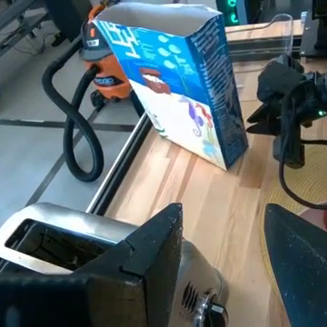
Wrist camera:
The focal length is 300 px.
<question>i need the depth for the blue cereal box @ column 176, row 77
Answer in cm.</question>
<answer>Somewhere near 44.7 cm.</answer>
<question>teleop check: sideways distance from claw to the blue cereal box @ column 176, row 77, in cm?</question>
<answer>Should be 4.9 cm to the left.</answer>
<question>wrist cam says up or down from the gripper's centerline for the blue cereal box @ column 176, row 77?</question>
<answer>Move up in the image.</answer>
